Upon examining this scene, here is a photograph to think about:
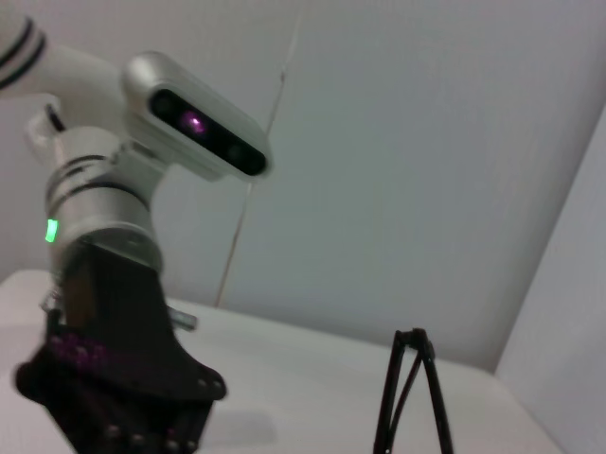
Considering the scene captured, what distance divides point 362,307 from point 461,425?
0.214 m

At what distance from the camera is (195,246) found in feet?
2.364

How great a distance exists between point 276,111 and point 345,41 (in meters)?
0.113

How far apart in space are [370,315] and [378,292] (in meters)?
0.035

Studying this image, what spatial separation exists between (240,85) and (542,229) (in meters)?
0.463

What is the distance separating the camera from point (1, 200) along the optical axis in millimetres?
631

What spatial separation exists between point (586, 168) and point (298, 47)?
414 millimetres

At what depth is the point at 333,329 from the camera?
787 millimetres

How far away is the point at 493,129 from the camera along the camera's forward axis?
743 mm

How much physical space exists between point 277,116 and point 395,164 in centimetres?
16.4

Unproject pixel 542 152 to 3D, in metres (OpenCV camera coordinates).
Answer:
(0.310, -0.101, 0.769)

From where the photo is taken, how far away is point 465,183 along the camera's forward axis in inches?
30.03

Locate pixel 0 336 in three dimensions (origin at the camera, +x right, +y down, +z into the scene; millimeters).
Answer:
(-270, 94, 506)

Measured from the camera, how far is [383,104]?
705mm

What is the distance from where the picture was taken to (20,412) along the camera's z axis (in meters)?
0.427

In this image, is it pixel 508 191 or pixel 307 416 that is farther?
pixel 508 191

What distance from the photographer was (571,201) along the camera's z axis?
30.79 inches

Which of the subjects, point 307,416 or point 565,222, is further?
point 565,222

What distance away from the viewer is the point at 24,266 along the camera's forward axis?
66.0cm

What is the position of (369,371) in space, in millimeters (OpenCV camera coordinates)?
(73, 172, 691)
